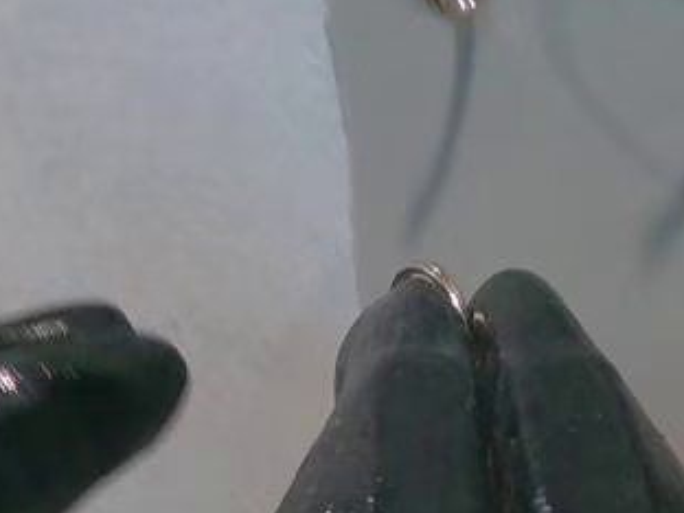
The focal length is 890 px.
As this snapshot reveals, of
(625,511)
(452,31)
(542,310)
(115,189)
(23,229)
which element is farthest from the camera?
(23,229)

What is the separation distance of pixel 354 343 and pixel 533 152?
0.11 meters

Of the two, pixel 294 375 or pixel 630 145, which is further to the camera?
pixel 294 375

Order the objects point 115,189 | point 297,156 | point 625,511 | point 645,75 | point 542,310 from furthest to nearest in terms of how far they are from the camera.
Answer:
point 115,189, point 297,156, point 645,75, point 542,310, point 625,511

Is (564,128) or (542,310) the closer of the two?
(542,310)

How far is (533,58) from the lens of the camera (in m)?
0.18

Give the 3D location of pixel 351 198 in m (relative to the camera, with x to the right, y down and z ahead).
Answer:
(0.003, -0.015, 0.231)

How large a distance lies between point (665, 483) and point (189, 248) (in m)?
0.24

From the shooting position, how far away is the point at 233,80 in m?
0.26

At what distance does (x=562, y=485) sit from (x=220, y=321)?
0.783 feet

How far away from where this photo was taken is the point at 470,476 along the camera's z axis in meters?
0.06

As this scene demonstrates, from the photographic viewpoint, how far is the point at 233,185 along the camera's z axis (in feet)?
0.88

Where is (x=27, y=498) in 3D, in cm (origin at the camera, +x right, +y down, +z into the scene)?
(-4.5, 3.5, 13.0)

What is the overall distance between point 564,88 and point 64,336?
0.341 feet

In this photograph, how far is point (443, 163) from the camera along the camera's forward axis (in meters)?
0.20

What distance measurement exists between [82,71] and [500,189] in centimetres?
18.4

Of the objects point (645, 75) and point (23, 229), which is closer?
point (645, 75)

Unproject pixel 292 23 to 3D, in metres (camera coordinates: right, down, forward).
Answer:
(-0.012, -0.060, 0.230)

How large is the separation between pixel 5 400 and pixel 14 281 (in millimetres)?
306

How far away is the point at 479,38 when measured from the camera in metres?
0.18

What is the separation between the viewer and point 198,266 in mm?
296

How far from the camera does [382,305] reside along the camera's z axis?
88 mm

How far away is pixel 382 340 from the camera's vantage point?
0.08 meters
